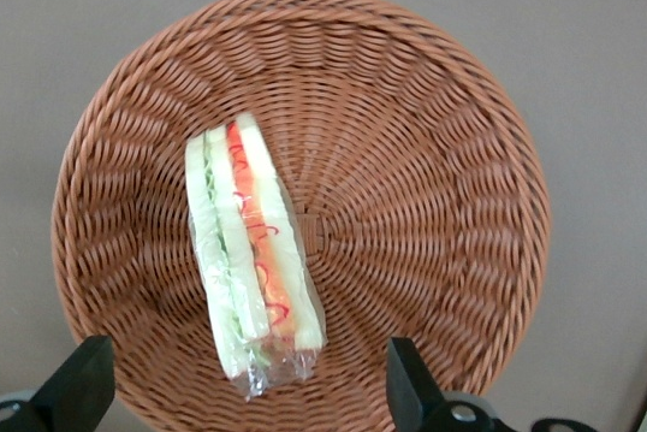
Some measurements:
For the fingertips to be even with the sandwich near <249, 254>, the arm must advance 8.0 cm.
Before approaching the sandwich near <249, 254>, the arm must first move 0.7 cm left and 0.9 cm up.
